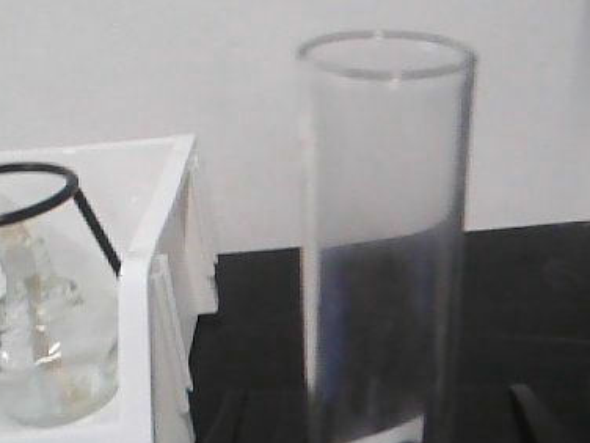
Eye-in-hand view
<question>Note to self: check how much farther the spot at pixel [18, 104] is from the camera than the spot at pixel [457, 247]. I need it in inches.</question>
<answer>18.2 inches.</answer>
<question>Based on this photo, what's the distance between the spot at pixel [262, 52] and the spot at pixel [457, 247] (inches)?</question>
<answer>18.1 inches.</answer>
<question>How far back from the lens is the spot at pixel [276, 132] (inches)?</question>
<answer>21.9 inches.</answer>
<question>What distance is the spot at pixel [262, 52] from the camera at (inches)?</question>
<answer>21.0 inches.</answer>
